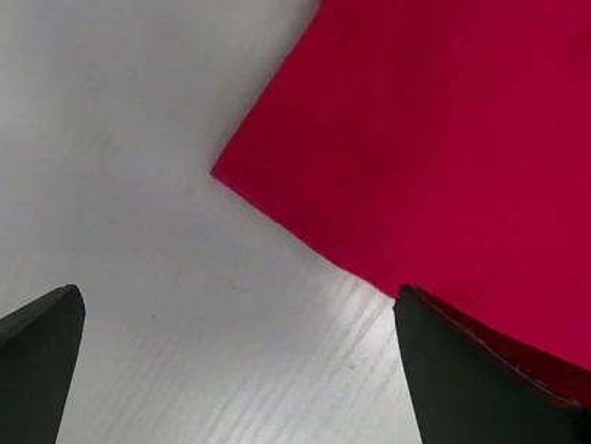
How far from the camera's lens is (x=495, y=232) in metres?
0.21

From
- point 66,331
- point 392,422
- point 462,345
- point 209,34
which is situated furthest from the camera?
point 392,422

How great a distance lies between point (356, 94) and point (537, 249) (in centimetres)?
8.4

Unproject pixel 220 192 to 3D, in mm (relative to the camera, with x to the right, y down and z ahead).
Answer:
(-25, -10, 191)

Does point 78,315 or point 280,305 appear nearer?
point 78,315

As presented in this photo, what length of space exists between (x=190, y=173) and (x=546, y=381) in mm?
131

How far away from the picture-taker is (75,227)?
0.19 meters

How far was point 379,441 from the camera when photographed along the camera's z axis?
0.21 metres

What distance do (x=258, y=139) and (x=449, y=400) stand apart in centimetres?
10.6

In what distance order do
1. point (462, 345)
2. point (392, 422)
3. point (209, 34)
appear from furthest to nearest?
point (392, 422), point (209, 34), point (462, 345)

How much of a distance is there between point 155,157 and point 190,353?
68 mm

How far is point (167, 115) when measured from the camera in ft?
0.61

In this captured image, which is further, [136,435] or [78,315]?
[136,435]

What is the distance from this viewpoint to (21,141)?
7.12 inches

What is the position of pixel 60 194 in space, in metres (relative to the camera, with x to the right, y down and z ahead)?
(-0.078, -0.009, 0.184)

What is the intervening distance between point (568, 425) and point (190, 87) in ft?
0.49

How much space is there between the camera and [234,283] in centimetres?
19.5

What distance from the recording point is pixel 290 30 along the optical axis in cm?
18.9

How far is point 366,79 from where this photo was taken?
193 mm

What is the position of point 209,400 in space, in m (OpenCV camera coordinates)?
(-0.030, 0.062, 0.197)

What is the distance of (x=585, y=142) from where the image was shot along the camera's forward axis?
0.21 metres

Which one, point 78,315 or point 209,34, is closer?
point 78,315

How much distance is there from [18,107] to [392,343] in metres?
0.15
